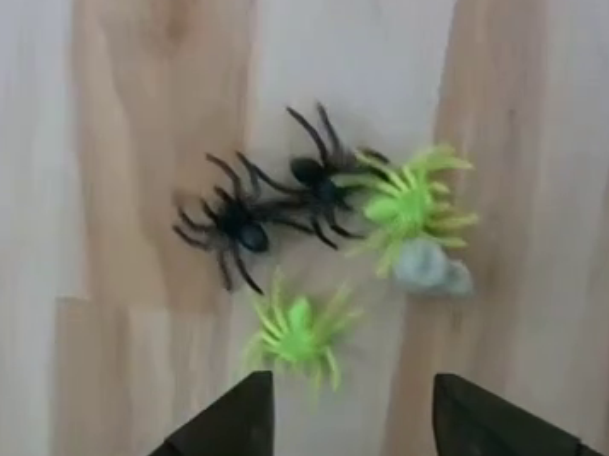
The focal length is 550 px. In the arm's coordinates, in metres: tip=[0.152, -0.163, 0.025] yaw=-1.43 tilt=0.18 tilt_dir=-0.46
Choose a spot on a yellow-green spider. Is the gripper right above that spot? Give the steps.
Yellow-green spider: at (299, 332)
Spot straight below the gripper: (332, 349)
Gap right in the image ≈ -0.008 m
Gap up in the image ≈ 0.005 m
Image right, in the arm's axes = (cos(yaw), sin(yaw)) = (cos(-1.43), sin(-1.43)) = (0.140, -0.990)
Image up, in the arm's axes = (-sin(yaw), cos(yaw)) = (0.990, 0.140)
Move = gap right × image right + gap up × image up = -0.008 × (0.140, -0.990) + 0.005 × (0.990, 0.140) = (0.004, 0.009) m
Goal = tip + move = (0.152, -0.163) + (0.004, 0.009) = (0.156, -0.154) m
Length of the move = √(0.004² + 0.009²) = 0.010 m
Lined up (within 0.02 m)? 0.010 < 0.02, so yes
